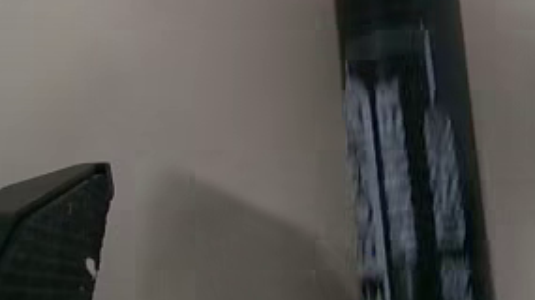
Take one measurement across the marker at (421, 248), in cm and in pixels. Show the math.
Actual size ≈ 1.8 cm
Opposite edges: (360, 255), (485, 241)
Size in pixels = √((485 - 360)² + (255 - 241)²) = 126 px
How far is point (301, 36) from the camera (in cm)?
12.2
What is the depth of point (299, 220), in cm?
11.5
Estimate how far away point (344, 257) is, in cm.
11.4
